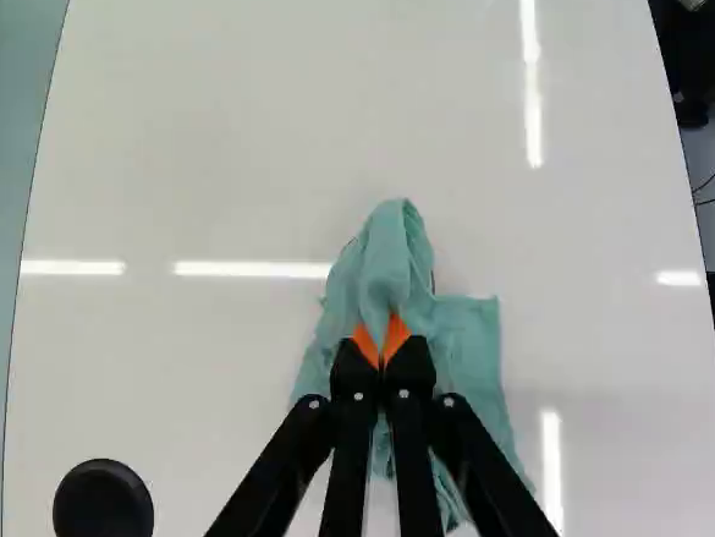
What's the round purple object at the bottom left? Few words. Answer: It's black, not purple; looks like a round cap.
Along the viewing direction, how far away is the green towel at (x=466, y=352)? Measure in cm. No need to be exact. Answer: 20 centimeters.
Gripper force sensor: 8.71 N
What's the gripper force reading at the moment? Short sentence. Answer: The gripper force sensor reads 8.71 N.
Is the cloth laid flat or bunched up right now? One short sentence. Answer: The cloth is bunched up where the gripper is holding it.
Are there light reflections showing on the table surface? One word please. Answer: Yes
